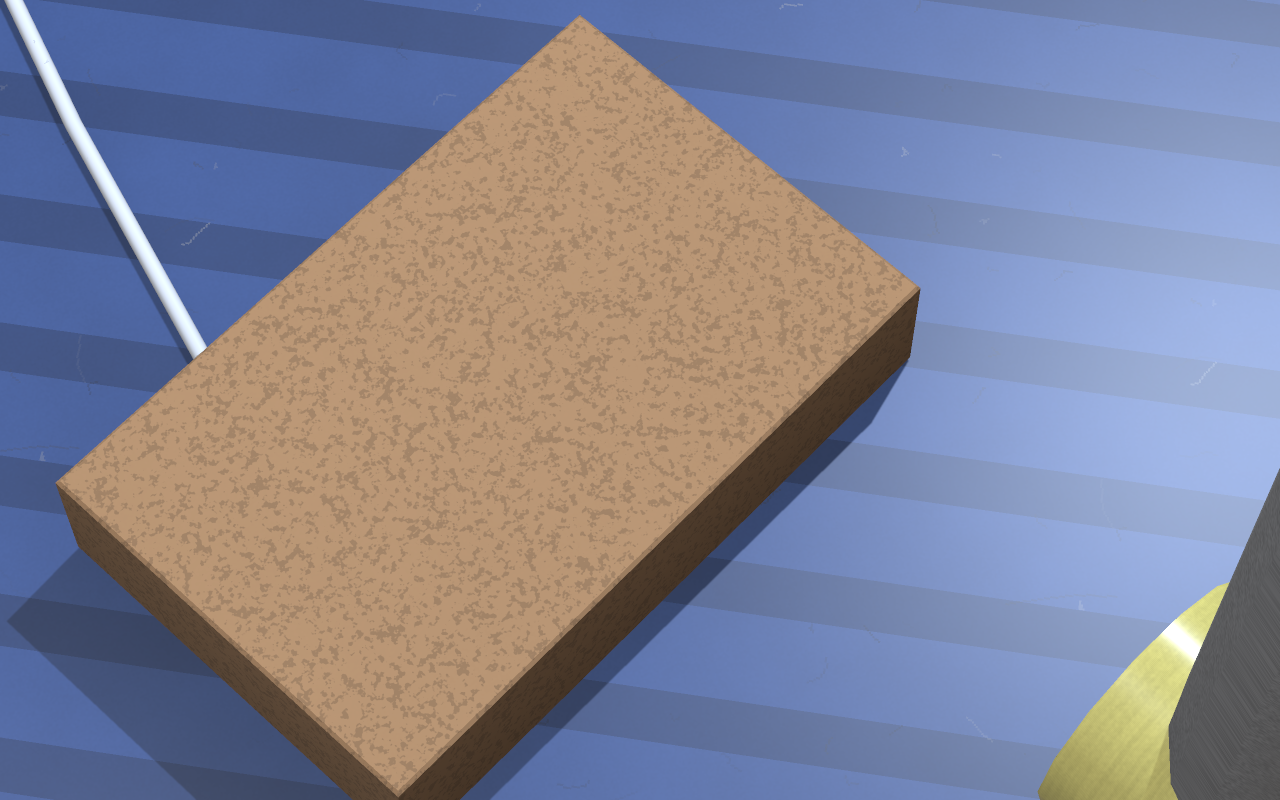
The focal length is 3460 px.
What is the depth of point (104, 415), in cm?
77.7
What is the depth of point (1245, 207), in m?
0.801
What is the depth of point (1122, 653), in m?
0.751
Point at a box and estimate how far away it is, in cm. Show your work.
Location: (491, 422)
Edge pixels: (221, 677), (753, 154)
Size in the image = √((753 − 221)² + (677 − 154)²) = 746 px
Physical size ≈ 16.4 cm
Distance from the camera = focal length × physical size ÷ size in the image = 3460 × 16.4 ÷ 746 = 76.1 cm
